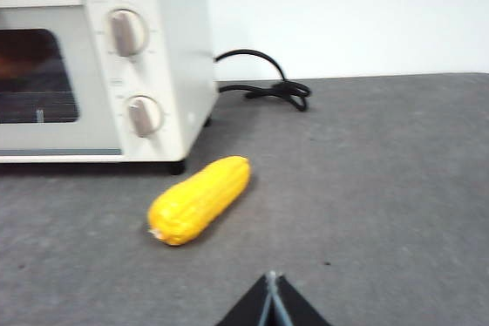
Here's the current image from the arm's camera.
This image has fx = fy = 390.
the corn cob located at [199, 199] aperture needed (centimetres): 4.3
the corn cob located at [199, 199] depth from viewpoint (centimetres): 33.4
